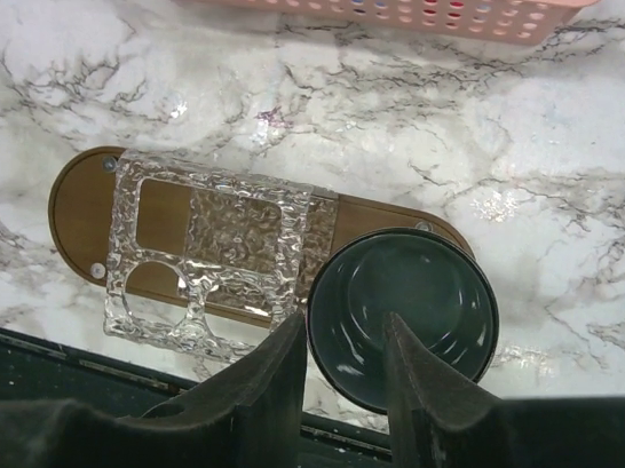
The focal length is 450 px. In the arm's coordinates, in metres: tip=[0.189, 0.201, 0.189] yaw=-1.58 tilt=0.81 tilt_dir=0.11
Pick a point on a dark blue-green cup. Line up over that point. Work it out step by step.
Dark blue-green cup: pixel (418, 309)
Where the gripper would land: (383, 282)
Gap right in the image ≈ 0.022 m
Gap up in the image ≈ -0.018 m
Image right, in the arm's axes = (cos(yaw), sin(yaw)) = (cos(-1.58), sin(-1.58)) = (-0.009, -1.000)
Image up, in the arm's axes = (-sin(yaw), cos(yaw)) = (1.000, -0.009)
Move = gap right × image right + gap up × image up = 0.022 × (-0.009, -1.000) + (-0.018) × (1.000, -0.009) = (-0.018, -0.022) m
Goal = tip + move = (0.189, 0.201) + (-0.018, -0.022) = (0.171, 0.179) m
Length of the move = √((-0.018)² + (-0.022)²) = 0.028 m
Lined up already (within 0.02 m)? 0.028 ≥ 0.02, so no
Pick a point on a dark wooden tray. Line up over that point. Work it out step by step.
Dark wooden tray: pixel (74, 192)
Where the gripper would land: (383, 282)
Gap right in the image ≈ -0.220 m
Gap up in the image ≈ 0.066 m
Image right, in the arm's axes = (cos(yaw), sin(yaw)) = (cos(-1.58), sin(-1.58)) = (-0.009, -1.000)
Image up, in the arm's axes = (-sin(yaw), cos(yaw)) = (1.000, -0.009)
Move = gap right × image right + gap up × image up = -0.220 × (-0.009, -1.000) + 0.066 × (1.000, -0.009) = (0.068, 0.219) m
Goal = tip + move = (0.189, 0.201) + (0.068, 0.219) = (0.257, 0.420) m
Length of the move = √(0.068² + 0.219²) = 0.229 m
Lined up already (within 0.02 m)? 0.229 ≥ 0.02, so no
